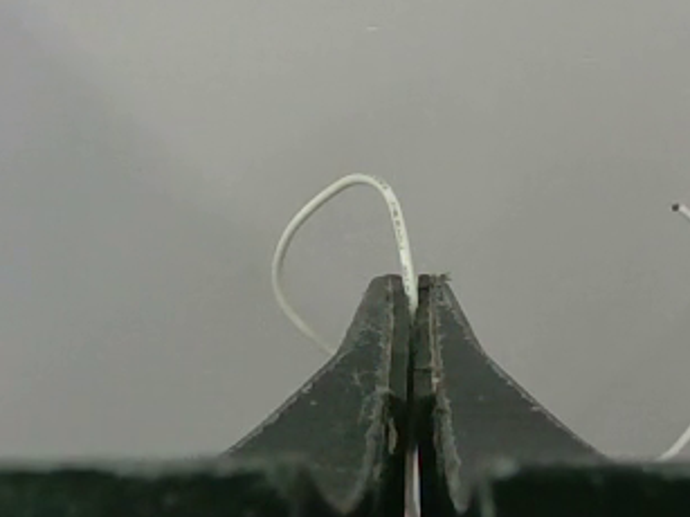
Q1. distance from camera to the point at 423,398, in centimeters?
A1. 9.6 cm

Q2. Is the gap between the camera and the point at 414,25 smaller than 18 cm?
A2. no

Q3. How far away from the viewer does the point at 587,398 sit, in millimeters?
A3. 511 mm

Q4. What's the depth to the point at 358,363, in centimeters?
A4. 10.7 cm

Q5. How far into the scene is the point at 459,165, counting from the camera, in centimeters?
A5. 45.2 cm

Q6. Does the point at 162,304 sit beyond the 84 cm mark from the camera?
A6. no

